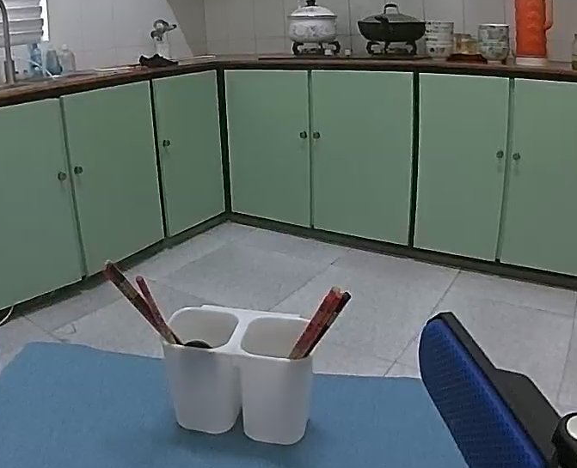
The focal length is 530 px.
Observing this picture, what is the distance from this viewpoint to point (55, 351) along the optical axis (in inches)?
26.60

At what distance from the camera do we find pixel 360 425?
556 millimetres

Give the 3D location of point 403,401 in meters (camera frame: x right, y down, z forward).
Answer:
(0.139, 0.198, 0.593)

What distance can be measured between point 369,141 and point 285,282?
647 millimetres

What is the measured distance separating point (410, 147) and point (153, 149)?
1032 mm

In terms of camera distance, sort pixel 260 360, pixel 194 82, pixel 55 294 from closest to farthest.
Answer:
pixel 260 360
pixel 55 294
pixel 194 82

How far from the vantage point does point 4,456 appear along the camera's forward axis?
0.475 metres

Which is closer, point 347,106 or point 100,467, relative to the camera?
point 100,467

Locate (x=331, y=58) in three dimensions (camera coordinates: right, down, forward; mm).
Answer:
(192, -725, 2126)

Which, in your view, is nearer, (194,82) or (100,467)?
(100,467)

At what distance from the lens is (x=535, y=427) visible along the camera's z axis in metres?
0.089

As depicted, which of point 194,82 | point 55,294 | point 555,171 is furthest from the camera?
point 194,82

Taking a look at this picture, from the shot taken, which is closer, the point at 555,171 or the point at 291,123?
the point at 555,171

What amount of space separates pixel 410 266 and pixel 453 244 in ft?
0.644

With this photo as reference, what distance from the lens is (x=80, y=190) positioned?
5.907ft

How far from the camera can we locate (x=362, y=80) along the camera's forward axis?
1996 millimetres

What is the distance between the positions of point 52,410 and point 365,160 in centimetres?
173.7

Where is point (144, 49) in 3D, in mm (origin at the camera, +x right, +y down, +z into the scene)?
(-754, -975, 2600)

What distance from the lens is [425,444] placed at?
52.1 centimetres

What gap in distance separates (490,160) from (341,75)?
0.678 metres

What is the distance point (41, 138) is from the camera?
1620 mm

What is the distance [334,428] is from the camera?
0.554 meters

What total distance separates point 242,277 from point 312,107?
2.479ft
